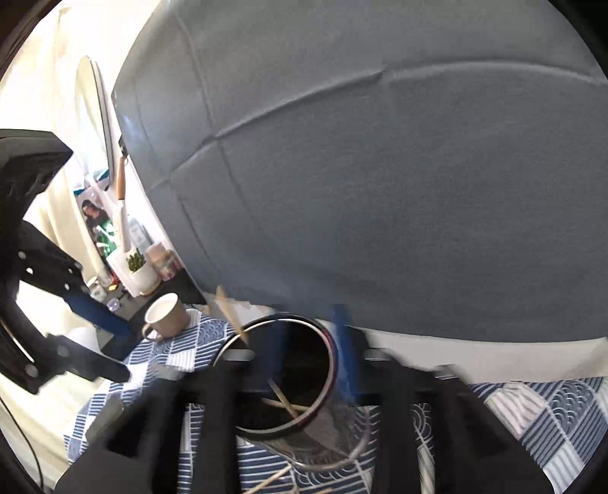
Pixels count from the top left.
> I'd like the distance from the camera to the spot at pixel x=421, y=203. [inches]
7 in
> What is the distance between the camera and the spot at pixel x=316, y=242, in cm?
27 cm
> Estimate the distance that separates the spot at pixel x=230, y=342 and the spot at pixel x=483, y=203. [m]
0.24 m
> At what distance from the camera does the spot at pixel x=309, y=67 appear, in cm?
15 cm
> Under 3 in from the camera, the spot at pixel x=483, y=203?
No
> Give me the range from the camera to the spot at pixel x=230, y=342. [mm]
176 mm
